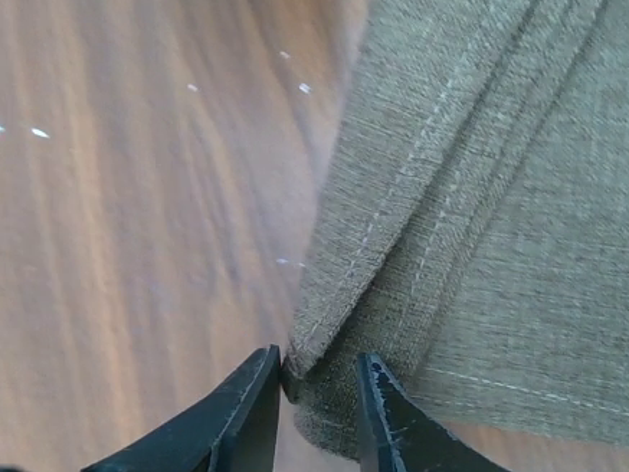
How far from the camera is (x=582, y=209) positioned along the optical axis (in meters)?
0.14

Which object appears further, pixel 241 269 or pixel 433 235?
pixel 241 269

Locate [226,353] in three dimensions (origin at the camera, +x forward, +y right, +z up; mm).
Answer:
(181, -28, -38)

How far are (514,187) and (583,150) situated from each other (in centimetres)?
2.0

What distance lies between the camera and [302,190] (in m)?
0.17

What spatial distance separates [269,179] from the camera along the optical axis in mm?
175

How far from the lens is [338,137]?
15.2 cm

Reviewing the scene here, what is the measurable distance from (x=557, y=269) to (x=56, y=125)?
0.17 meters

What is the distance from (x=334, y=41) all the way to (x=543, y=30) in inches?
2.30

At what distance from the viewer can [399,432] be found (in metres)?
0.09

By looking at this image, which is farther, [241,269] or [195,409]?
[241,269]

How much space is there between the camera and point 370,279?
147 mm

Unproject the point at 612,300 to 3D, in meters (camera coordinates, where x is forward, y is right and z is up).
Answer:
(0.142, 0.078, -0.017)

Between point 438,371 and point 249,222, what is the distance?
7.3 cm

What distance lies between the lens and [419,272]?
0.495ft

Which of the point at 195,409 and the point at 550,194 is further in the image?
the point at 550,194

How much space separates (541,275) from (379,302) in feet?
0.15

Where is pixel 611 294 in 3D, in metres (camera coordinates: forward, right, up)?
(0.142, 0.078, -0.015)

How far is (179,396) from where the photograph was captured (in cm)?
18.7

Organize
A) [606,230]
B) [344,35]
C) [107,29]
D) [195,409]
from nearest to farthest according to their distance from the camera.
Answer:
[195,409] → [606,230] → [344,35] → [107,29]

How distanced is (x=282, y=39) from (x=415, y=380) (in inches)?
4.25

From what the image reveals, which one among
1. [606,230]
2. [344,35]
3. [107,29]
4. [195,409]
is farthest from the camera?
[107,29]

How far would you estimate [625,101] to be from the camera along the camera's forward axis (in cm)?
14.0
